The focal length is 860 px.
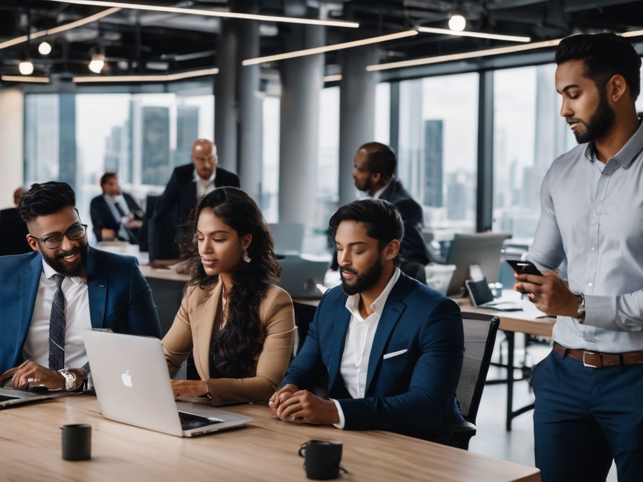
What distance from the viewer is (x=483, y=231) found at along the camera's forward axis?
35.0ft

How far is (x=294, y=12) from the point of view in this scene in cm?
887

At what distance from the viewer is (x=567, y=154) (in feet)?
8.42

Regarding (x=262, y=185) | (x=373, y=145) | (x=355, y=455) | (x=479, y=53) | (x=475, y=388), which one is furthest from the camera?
(x=262, y=185)

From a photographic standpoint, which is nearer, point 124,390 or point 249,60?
point 124,390

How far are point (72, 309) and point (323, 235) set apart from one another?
7.60 meters

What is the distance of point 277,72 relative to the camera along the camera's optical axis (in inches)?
408

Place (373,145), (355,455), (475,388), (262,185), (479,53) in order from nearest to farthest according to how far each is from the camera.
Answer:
1. (355,455)
2. (475,388)
3. (373,145)
4. (479,53)
5. (262,185)

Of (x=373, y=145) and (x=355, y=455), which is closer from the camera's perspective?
(x=355, y=455)

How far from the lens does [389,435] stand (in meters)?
2.37

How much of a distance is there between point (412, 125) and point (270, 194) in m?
2.04

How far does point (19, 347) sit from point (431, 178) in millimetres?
8447

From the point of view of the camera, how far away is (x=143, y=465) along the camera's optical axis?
6.72ft

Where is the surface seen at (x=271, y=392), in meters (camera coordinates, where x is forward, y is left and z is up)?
(2.85, 0.16, -0.50)

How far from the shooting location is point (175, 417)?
89.7 inches

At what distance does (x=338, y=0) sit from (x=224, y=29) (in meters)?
1.68

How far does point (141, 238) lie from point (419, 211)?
3318 mm

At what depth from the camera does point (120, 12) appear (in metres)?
10.9

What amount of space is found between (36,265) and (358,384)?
1.32 metres

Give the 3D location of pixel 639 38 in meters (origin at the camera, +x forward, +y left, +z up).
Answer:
(8.54, -3.12, 1.99)

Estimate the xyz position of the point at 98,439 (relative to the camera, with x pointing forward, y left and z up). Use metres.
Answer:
(2.29, 0.59, -0.53)

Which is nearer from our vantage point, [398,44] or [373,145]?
[373,145]

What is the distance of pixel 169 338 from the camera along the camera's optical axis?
322 centimetres
